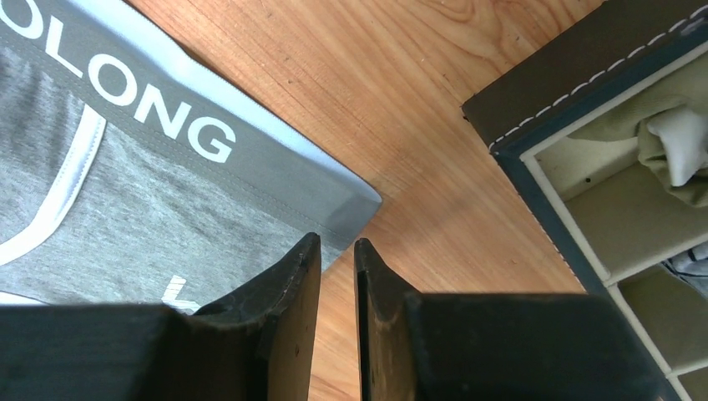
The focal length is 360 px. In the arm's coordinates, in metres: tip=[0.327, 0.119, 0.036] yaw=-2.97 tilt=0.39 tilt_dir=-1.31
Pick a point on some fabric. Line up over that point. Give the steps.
Fabric: pixel (677, 93)
Spot straight below the gripper: (339, 217)
Error right in the image ≈ 0.087 m
Error up in the image ≈ 0.067 m
Image right, in the arm's axes = (cos(yaw), sin(yaw)) = (cos(-2.97), sin(-2.97)) = (-0.985, -0.171)
Image up, in the arm's axes = (-sin(yaw), cos(yaw)) = (0.171, -0.985)
Move = error right × image right + error up × image up = 0.087 × (-0.985, -0.171) + 0.067 × (0.171, -0.985) = (-0.074, -0.081) m
Goal = tip + move = (0.327, 0.119) + (-0.074, -0.081) = (0.253, 0.038) m
Distance to move = √((-0.074)² + (-0.081)²) = 0.110 m
Lined up already (within 0.02 m)? 0.110 ≥ 0.02, so no
